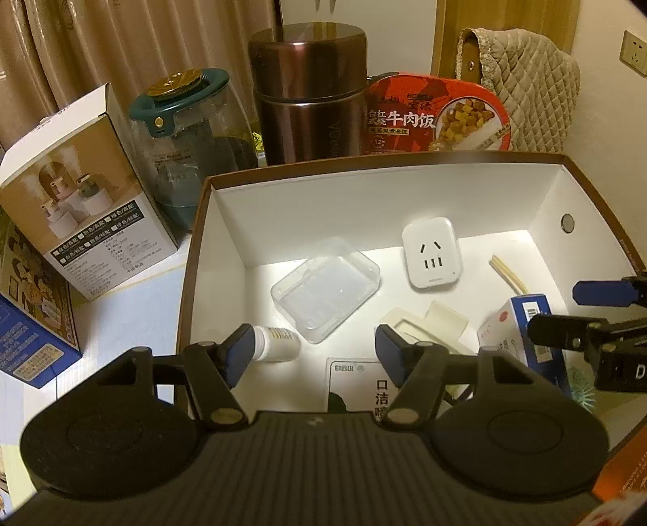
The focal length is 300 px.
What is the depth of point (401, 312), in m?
0.25
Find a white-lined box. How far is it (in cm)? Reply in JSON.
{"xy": [364, 202], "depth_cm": 24.1}
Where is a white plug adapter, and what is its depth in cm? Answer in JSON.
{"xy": [433, 253], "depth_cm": 24.2}
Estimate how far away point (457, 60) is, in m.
0.36
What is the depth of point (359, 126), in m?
0.28
